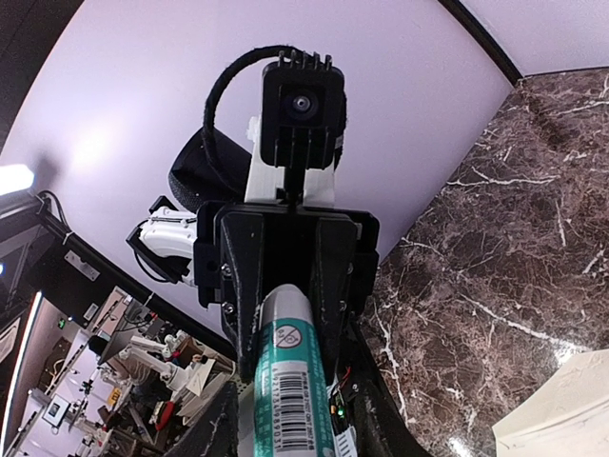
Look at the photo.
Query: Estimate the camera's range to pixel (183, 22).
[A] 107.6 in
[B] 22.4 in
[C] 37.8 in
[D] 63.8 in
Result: [B] 22.4 in
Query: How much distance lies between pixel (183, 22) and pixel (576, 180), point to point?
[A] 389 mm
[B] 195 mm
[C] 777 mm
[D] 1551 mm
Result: [C] 777 mm
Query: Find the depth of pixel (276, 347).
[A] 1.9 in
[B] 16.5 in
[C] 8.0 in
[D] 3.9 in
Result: [D] 3.9 in
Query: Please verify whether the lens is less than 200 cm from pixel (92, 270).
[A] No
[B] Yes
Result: [B] Yes
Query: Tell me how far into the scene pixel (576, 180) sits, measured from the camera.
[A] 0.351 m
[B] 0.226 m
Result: [A] 0.351 m
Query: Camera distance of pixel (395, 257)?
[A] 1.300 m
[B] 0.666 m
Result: [B] 0.666 m
